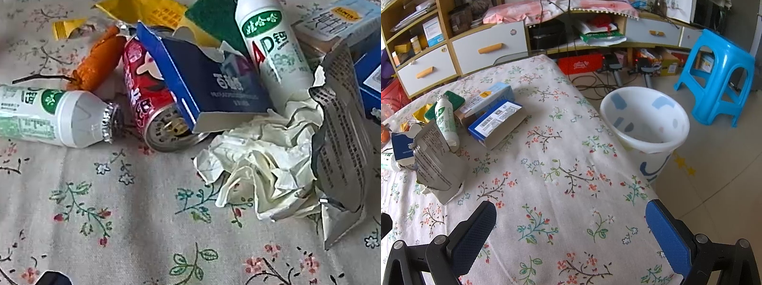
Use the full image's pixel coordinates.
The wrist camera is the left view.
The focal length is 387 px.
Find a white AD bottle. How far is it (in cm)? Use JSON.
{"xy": [272, 48], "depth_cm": 26.2}
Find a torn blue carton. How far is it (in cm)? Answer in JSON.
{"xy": [215, 80], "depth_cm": 21.8}
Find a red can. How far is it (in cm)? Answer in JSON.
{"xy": [157, 105], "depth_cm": 22.8}
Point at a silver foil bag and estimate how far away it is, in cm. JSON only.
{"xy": [340, 143], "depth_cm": 19.1}
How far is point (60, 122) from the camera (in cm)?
22.5
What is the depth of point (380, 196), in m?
0.242
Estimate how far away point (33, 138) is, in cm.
23.6
